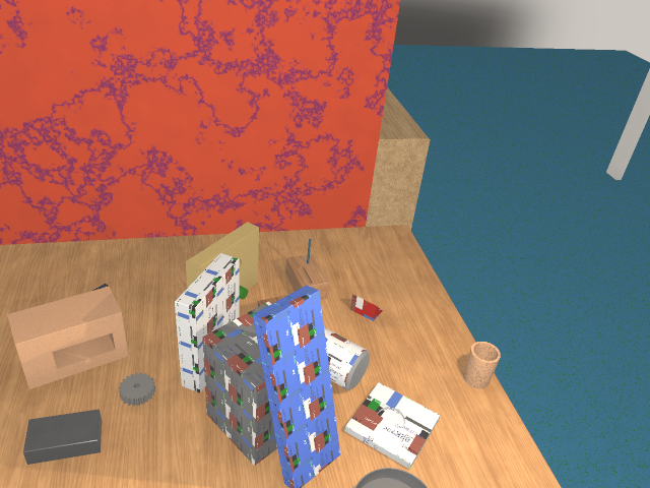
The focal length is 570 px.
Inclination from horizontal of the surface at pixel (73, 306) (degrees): 0
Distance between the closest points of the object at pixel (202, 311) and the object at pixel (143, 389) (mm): 37
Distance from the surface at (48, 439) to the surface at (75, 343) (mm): 141
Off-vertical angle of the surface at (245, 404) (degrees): 0
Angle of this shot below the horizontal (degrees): 35
